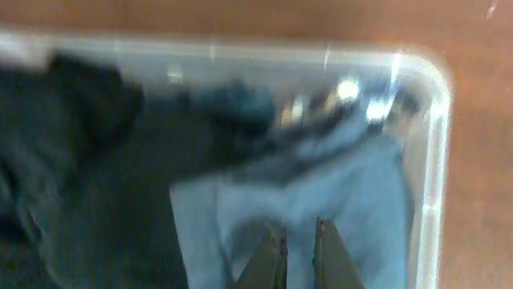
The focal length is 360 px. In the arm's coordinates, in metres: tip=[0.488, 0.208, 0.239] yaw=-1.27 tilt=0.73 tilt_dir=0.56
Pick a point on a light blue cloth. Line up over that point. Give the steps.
Light blue cloth: at (305, 196)
Where the gripper would land: (346, 221)
Error right in the picture ~ -0.015 m
Error up in the picture ~ 0.017 m
Picture right, in the arm's axes = (cos(yaw), sin(yaw)) = (cos(-1.27), sin(-1.27)) = (0.296, -0.955)
Picture up, in the arm's axes = (-sin(yaw), cos(yaw)) = (0.955, 0.296)
Move = error right * picture right + error up * picture up = -0.015 * (0.296, -0.955) + 0.017 * (0.955, 0.296) = (0.012, 0.019) m
Target = tip + move = (0.488, 0.208) + (0.012, 0.019) = (0.500, 0.227) m
Distance to move = sqrt(0.012**2 + 0.019**2) = 0.022 m
Already lined up (within 0.02 m)? 0.022 >= 0.02, so no
